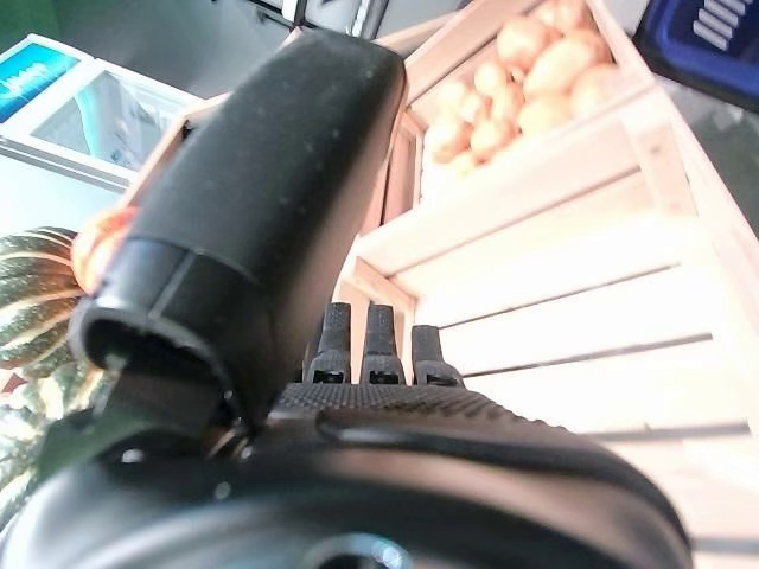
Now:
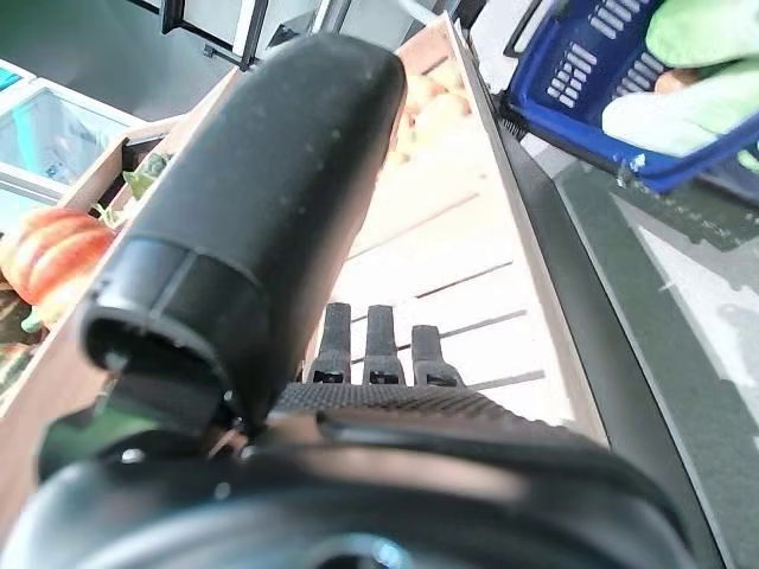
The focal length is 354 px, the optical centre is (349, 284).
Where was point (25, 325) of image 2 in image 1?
hidden
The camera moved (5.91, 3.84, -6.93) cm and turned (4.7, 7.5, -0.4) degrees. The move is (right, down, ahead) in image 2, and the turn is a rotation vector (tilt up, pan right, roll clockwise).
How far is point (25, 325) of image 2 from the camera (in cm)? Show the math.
Same point in image 1: hidden, so can't triangulate
Estimated depth ≈ 48.7 cm
